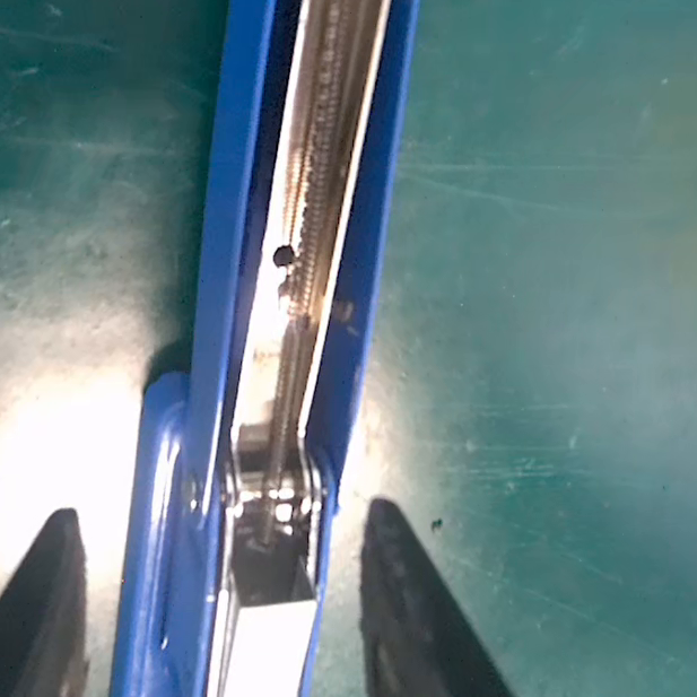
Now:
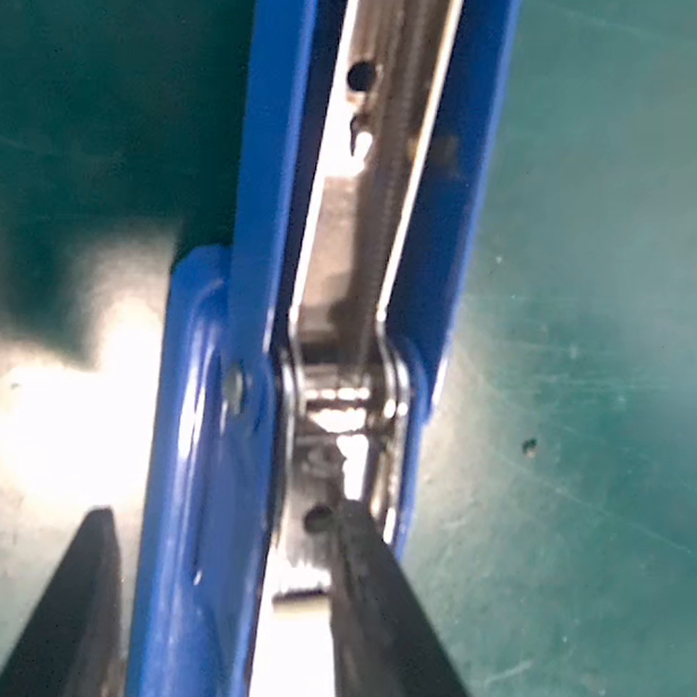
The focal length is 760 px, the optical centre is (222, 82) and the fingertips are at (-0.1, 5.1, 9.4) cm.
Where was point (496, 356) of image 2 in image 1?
[406, 452]
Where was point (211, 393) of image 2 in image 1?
[174, 493]
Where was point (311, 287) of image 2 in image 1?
[248, 410]
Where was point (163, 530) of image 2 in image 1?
[136, 603]
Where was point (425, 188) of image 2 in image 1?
[330, 340]
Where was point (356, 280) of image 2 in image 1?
[281, 406]
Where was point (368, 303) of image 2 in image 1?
[290, 424]
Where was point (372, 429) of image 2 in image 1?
[294, 521]
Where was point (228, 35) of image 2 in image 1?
[189, 211]
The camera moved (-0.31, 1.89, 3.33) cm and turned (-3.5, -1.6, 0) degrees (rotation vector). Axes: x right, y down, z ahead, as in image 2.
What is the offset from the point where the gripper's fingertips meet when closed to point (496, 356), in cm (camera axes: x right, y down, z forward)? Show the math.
Same point in image 1: (406, 452)
Lens distortion: small
With the camera's turn undone = (406, 452) rotated by (3.5, 1.6, 0) degrees = (423, 399)
Parallax in x = 423 − 496 = -73 px
Pixels from centre = 423 − 222 = 201 px
Depth = (focal length × move right − pixels from centre × move ahead) ÷ parallax = (760 × (-0.31) − 201 × 3.33) ÷ (-73) = (-235.6 − 669.33) ÷ (-73) = -904.93 ÷ (-73) = 12.4 cm
Right of the camera ≈ 4.5 cm
Down from the camera ≈ 4.2 cm
From the fingertips = (right, down, depth) − fingertips = (4.5, 4.2, 12.4) − (-0.1, 5.1, 9.4) = (4.6, -0.9, 3.0) cm
Between the fingers? no
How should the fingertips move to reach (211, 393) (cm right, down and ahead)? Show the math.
Same point in image 1: (174, 493)
Lens distortion: small, but non-square pixels can throw off triangulation
Depth by eye ≈ 10.7 cm
Right of the camera ≈ -0.1 cm
Down from the camera ≈ 4.1 cm
From the fingertips = (right, down, depth) − fingertips = (-0.1, 4.1, 10.7) − (-0.1, 5.1, 9.4) = (0.0, -1.0, 1.3) cm
Between the fingers? no
